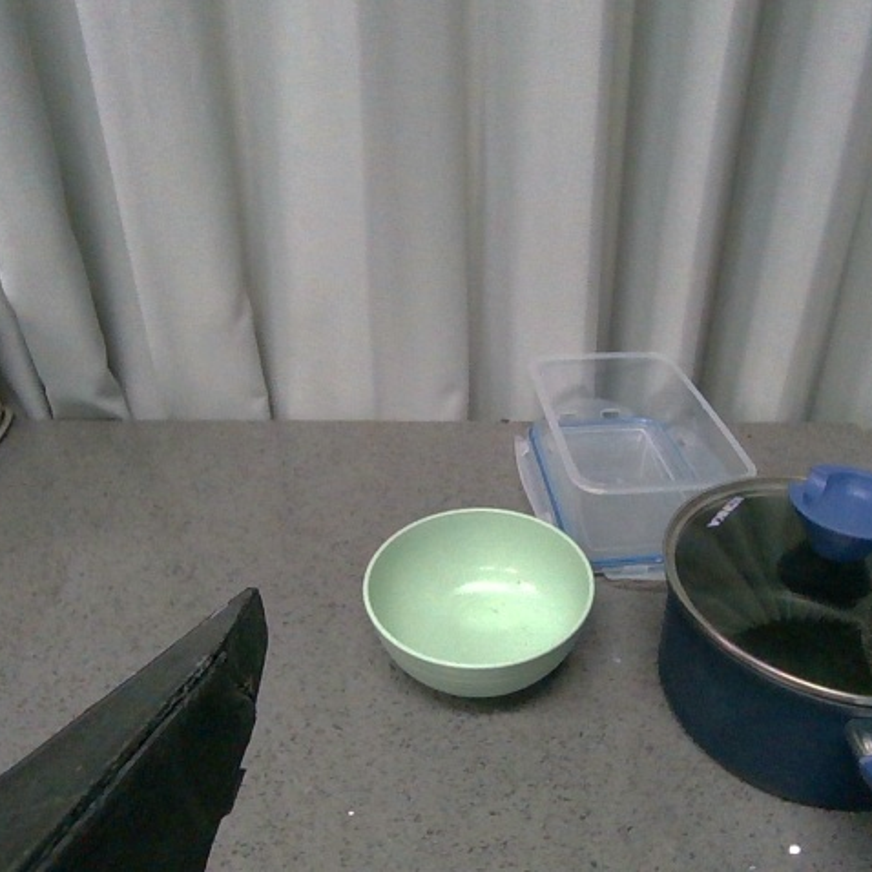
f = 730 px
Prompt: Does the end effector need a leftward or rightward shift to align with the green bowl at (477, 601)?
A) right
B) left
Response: B

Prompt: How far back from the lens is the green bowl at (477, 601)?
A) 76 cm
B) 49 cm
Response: B

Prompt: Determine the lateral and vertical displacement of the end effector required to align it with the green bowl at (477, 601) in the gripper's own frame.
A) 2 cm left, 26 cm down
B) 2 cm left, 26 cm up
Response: A

